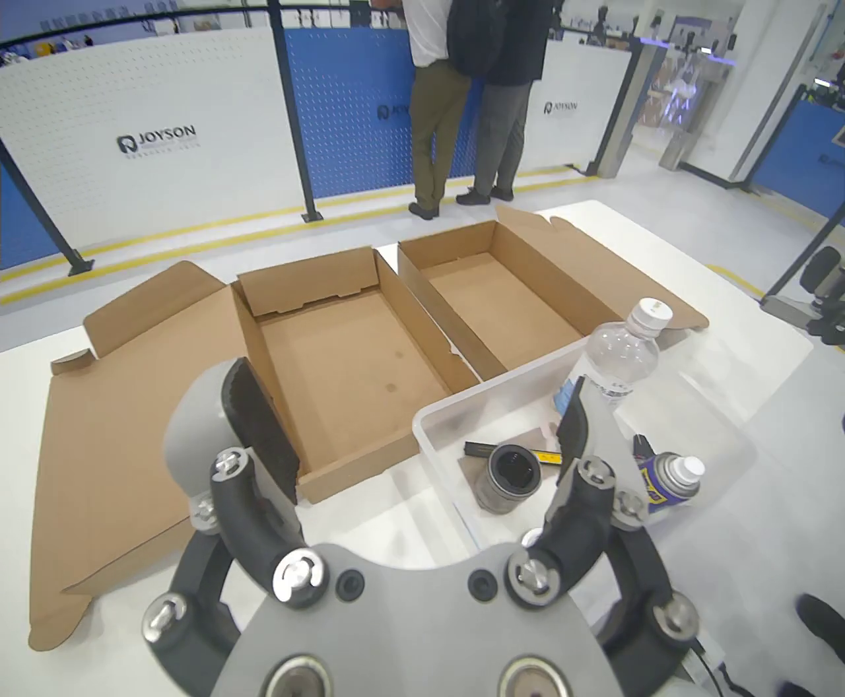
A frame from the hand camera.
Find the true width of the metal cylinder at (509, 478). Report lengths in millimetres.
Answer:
around 46 millimetres
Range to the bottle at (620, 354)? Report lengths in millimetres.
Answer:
around 294 millimetres
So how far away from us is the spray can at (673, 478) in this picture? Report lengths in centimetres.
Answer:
around 26.1 centimetres
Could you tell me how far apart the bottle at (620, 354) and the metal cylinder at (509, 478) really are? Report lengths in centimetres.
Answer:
around 15.8 centimetres
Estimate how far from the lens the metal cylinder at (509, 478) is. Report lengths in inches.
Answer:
around 12.0 inches
